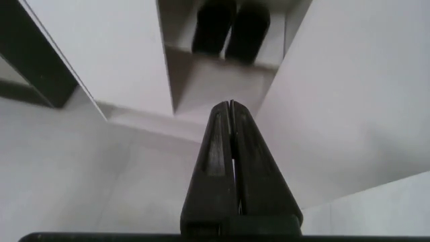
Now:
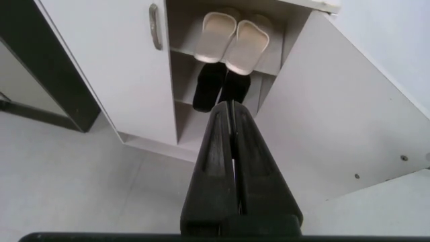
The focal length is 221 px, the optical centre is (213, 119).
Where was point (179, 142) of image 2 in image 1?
[176, 112]
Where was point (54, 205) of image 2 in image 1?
[18, 197]
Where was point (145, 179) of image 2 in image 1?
[134, 162]
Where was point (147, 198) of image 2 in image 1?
[137, 185]
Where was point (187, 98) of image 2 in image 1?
[184, 42]
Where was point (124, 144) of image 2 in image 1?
[108, 121]
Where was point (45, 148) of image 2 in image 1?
[10, 129]
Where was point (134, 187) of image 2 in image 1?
[120, 172]
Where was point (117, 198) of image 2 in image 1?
[99, 186]
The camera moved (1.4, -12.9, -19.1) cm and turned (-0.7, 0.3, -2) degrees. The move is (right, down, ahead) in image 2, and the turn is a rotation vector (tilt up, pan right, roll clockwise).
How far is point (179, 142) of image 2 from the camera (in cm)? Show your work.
Same point in image 1: (176, 112)
Lens distortion: small
Corrected for the turn = (176, 112) rotated by (0.7, -0.3, 2) degrees = (175, 108)
Shift in y = 108 - 142 = -34 px
Pixels from centre = 108 - 119 = -11 px
Depth = (focal length * move down - pixels from centre * move ahead) / shift = (221 * (-12.9) - (-11) * (-19.1)) / (-34) = (-2850.9 - 210.1) / (-34) = -3061 / (-34) = 90.0 cm
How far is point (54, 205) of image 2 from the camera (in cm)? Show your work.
Same point in image 1: (18, 197)
Lens distortion: small
Corrected for the turn = (18, 197) rotated by (0.7, -0.3, 2) degrees = (14, 187)
Shift in x = 14 - 54 = -40 px
Pixels from centre = 14 - 213 = -199 px
Depth = (focal length * move right - pixels from centre * move ahead) / shift = (221 * 1.4 - (-199) * (-19.1)) / (-40) = (309.4 - 3800.9) / (-40) = -3491.5 / (-40) = 87.3 cm
